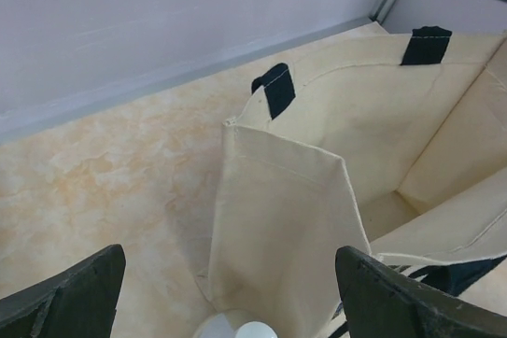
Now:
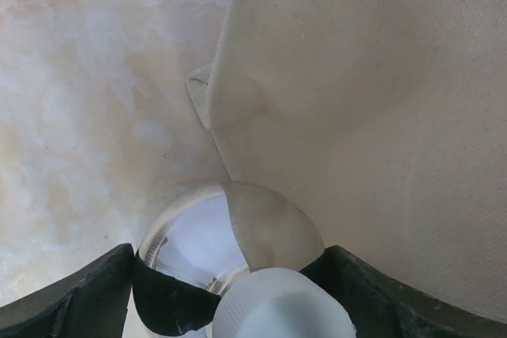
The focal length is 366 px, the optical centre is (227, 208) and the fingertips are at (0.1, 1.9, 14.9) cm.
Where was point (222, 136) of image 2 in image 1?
[217, 304]
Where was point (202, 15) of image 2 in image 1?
[199, 243]
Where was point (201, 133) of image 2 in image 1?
[206, 304]
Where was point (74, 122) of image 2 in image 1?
[134, 308]
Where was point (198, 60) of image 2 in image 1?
[200, 265]
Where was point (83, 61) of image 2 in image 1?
[139, 274]
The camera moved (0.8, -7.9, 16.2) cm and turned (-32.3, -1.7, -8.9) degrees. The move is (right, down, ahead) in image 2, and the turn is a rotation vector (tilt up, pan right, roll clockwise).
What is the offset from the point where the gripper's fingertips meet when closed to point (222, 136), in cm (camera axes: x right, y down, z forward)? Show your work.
In image 1: (217, 304)
Lens distortion: small
Corrected for the turn = (217, 304) rotated by (32.3, 1.7, 8.9) degrees = (230, 91)
Disparity in y = 91 − 136 = -45 px
Pixels from centre = 91 − 208 = -117 px
Depth = (focal length × move down − pixels from centre × move ahead) / disparity = (366 × (-7.9) − (-117) × 16.2) / (-45) = (-2891.4 − (-1895.4)) / (-45) = -996 / (-45) = 22.1 cm
Right of the camera = (x − centre x) × depth / focal length = (222 − 227) × 22.1 / 366 = -0.3 cm
Down from the camera = (y − centre y) × depth / focal length = (136 − 208) × 22.1 / 366 = -4.3 cm
Offset = (right, down, depth) − fingertips = (-0.3, -4.3, 22.1) − (0.1, 1.9, 14.9) = (-0.4, -6.2, 7.2) cm
Is that point where the fingertips would close? no
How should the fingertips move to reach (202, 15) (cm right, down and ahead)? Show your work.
In image 1: (199, 243)
Lens distortion: small
Corrected for the turn = (199, 243) rotated by (32.3, 1.7, 8.9) degrees = (220, 19)
Disparity in x = 220 − 202 = 18 px
Pixels from centre = 220 − 227 = -7 px
Depth = (focal length × move right − pixels from centre × move ahead) / disparity = (366 × 0.8 − (-7) × 16.2) / 18 = (292.8 − (-113.4)) / 18 = 406.2 / 18 = 22.6 cm
Right of the camera ≈ -1.6 cm
Down from the camera ≈ -12.1 cm
Offset = (right, down, depth) − fingertips = (-1.6, -12.1, 22.6) − (0.1, 1.9, 14.9) = (-1.7, -14.0, 7.7) cm
Is that point where the fingertips would close? no
